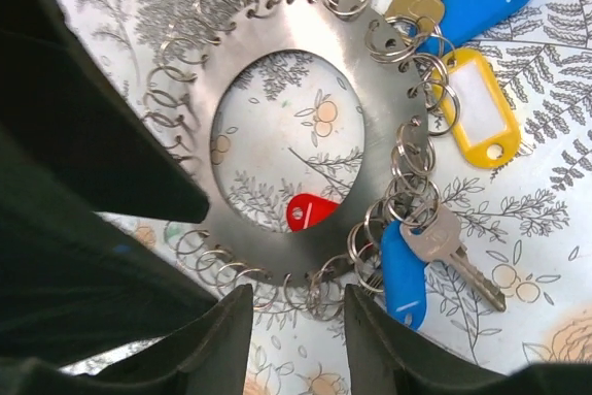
**The red tag @ <308, 208> — how wide is it in reality?**
2.2 centimeters

**Please compare the blue tag @ <473, 10> and the red tag @ <308, 208> and say which is nearer to the camera.**
the blue tag

